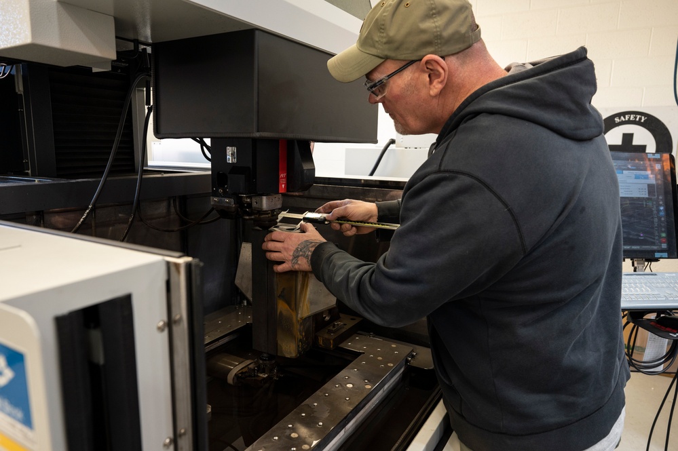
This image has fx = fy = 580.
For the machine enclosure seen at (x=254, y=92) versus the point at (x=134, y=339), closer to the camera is the point at (x=134, y=339).
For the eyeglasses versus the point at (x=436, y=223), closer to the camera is the point at (x=436, y=223).
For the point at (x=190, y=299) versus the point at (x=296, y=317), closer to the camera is the point at (x=190, y=299).
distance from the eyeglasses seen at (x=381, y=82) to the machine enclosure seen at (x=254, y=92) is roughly 292 mm
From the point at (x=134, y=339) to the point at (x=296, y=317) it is 724 mm.
